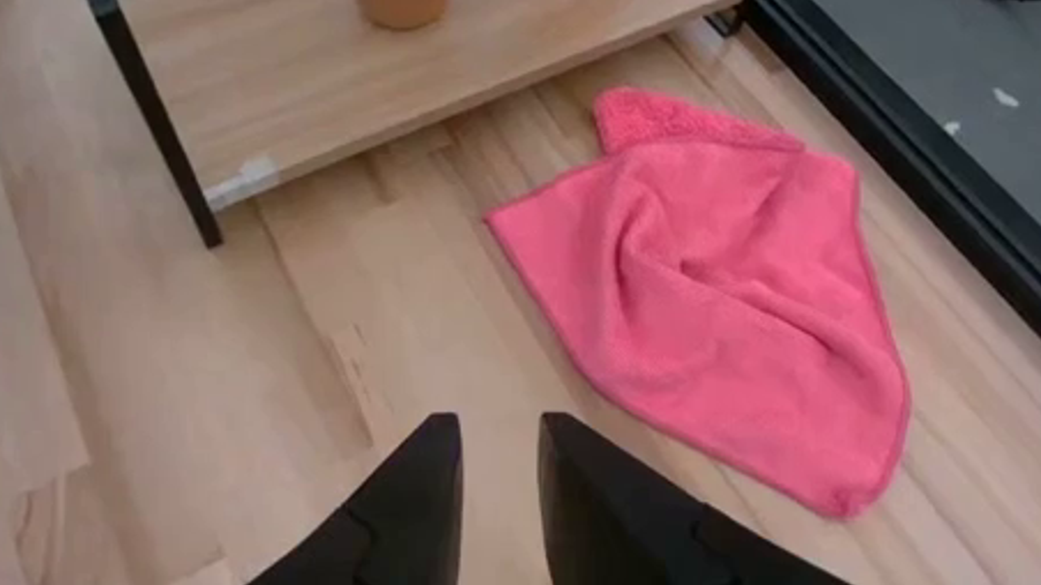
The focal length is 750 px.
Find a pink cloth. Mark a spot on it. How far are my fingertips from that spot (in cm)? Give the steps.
Where the fingertips would meet: pixel (512, 443), depth: about 10.9 cm
Pink cloth: pixel (687, 254), depth: about 44.2 cm
Ahead = object depth - fingertip depth = 44.2 - 10.9 = 33.3 cm
Right of the fingertips: about 13.6 cm
Down from the fingertips: about -5.5 cm
Total distance = sqrt(ahead^2 + right^2 + down^2) = sqrt(33.3^2 + 13.6^2 + (-5.5)^2) = 36.4 cm
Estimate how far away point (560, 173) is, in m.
0.493
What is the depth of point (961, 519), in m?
0.401
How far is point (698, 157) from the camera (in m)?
0.477
